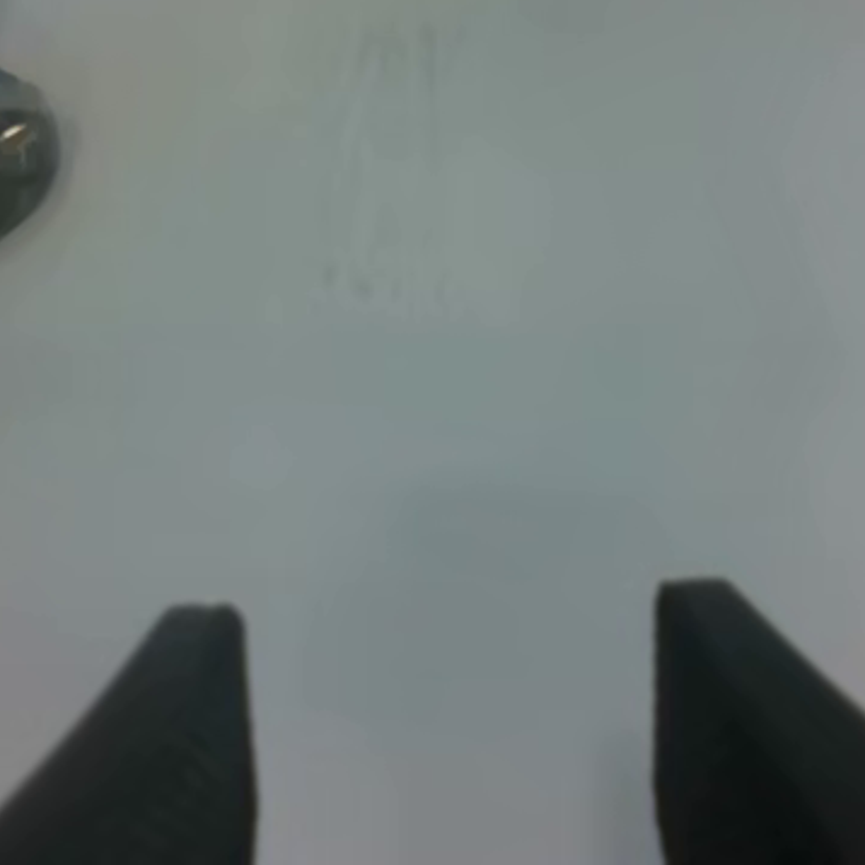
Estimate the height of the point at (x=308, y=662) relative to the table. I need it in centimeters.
Its height is 0.0 cm.

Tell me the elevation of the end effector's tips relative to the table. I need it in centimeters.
The tips are 26.1 cm up.

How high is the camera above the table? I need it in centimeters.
The camera is at 37.5 cm.

